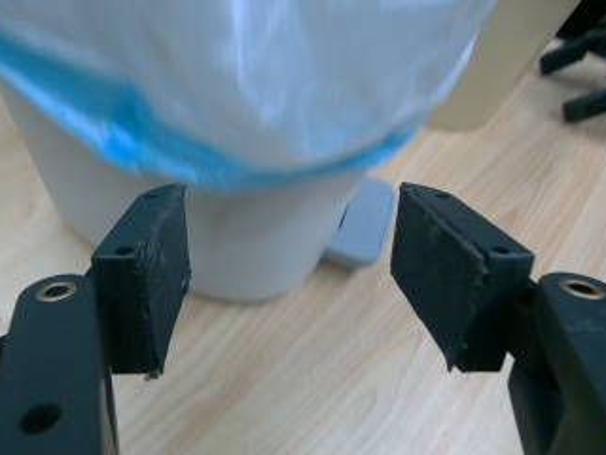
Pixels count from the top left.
In terms of distance to the camera, which is greater: the spot at pixel (499, 86) or the spot at pixel (555, 86)?
the spot at pixel (555, 86)
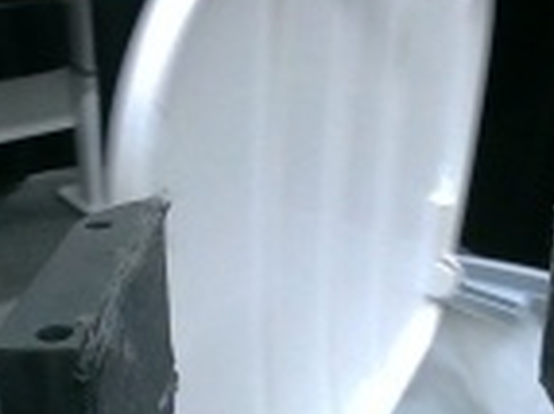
In terms of distance to the camera, which is greater: the spot at pixel (497, 249) or the spot at pixel (369, 284)?
the spot at pixel (497, 249)
